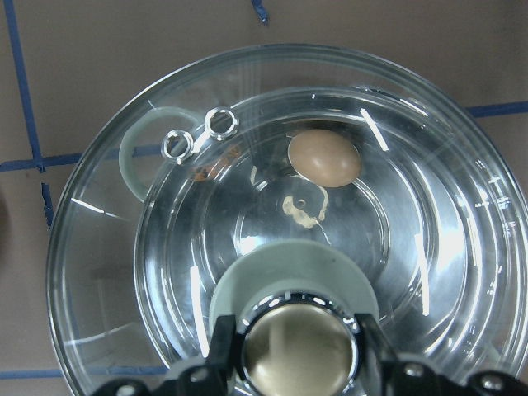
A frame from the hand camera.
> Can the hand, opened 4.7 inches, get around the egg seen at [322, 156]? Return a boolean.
true
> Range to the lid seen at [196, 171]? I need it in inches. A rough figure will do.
10 inches
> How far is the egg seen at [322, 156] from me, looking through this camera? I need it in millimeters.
270 millimeters
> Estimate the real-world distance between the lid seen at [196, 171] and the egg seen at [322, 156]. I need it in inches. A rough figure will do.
3 inches
